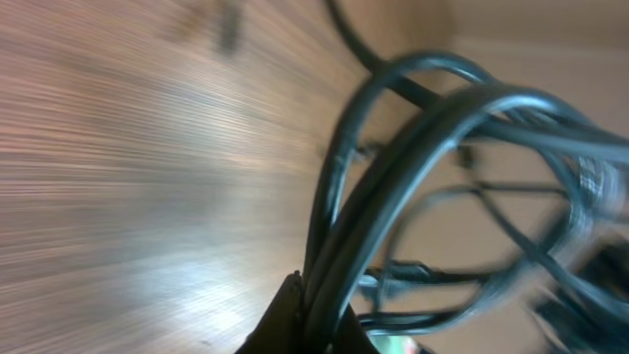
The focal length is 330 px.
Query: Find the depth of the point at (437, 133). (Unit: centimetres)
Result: Roughly 7.4 centimetres.
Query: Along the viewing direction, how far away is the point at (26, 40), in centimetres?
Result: 16.4 centimetres.
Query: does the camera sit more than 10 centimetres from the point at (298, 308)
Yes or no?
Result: no
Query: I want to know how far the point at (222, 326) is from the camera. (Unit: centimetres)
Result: About 36.7 centimetres.
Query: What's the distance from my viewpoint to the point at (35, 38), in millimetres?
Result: 167 millimetres or so.
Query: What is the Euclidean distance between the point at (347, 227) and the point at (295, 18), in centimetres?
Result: Just about 30.1 centimetres.
